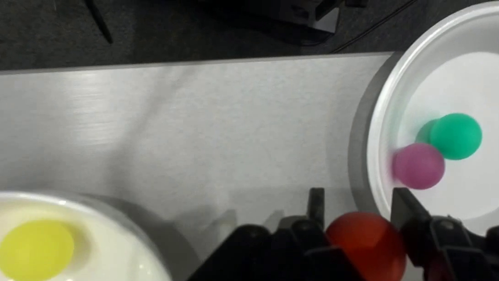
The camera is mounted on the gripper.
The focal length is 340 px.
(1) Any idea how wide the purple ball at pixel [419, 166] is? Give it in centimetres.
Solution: That'd be about 4.4 cm.
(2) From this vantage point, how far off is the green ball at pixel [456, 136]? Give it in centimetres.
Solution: The green ball at pixel [456, 136] sits about 27.5 cm away.
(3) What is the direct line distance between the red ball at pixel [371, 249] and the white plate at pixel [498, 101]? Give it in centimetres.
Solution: They're about 24.3 cm apart.
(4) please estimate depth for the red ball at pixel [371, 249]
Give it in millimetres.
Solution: It's about 149 mm away.
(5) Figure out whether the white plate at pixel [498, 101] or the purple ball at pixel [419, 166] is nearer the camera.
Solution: The purple ball is closest.
